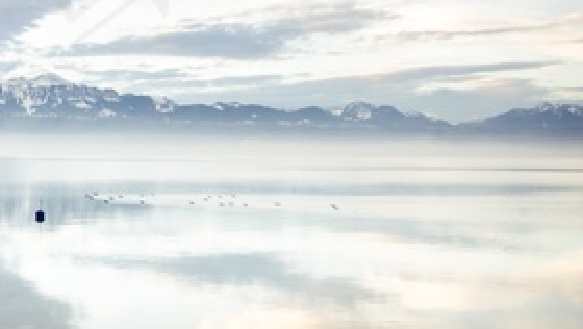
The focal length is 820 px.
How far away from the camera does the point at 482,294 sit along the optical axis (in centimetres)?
4083

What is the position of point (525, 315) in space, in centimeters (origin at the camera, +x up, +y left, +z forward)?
(-599, -914, 3578)

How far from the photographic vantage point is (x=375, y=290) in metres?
41.4

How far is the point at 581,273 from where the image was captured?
49.5m

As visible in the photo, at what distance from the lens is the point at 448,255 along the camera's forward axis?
56.6 m

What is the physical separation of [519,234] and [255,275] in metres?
34.1

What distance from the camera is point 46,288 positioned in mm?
39173

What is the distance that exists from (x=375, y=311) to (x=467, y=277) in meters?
11.9

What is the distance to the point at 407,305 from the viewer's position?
123 ft

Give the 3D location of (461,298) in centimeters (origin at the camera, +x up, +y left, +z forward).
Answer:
(-597, -736, 3944)

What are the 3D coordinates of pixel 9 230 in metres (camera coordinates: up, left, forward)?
(-5.86, 24.50, 69.00)

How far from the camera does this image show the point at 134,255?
2081 inches

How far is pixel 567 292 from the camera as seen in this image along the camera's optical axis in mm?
42523

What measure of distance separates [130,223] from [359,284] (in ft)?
124

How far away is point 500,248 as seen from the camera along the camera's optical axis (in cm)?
6101
